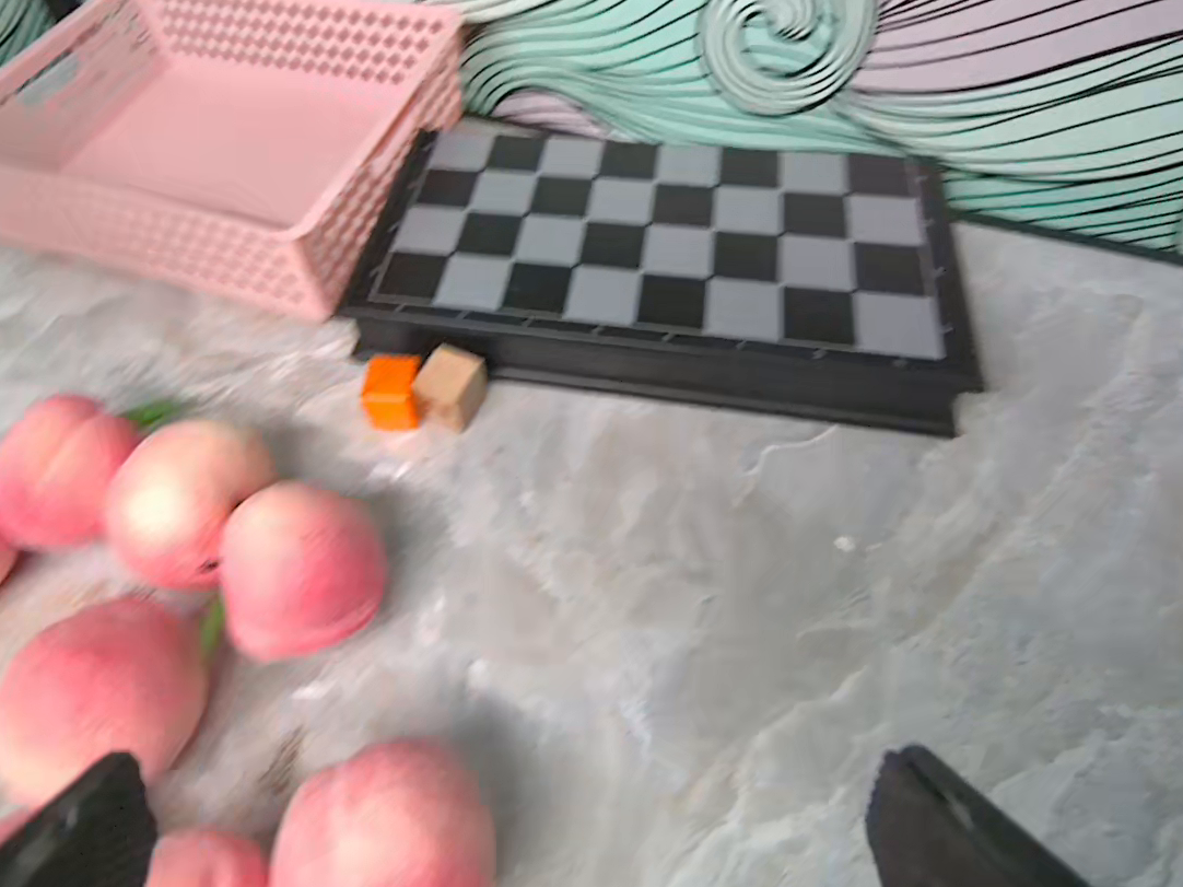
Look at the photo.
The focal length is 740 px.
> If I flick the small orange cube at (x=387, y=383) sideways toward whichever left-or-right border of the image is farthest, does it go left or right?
Right
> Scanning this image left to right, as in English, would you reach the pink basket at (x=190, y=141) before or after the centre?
Before
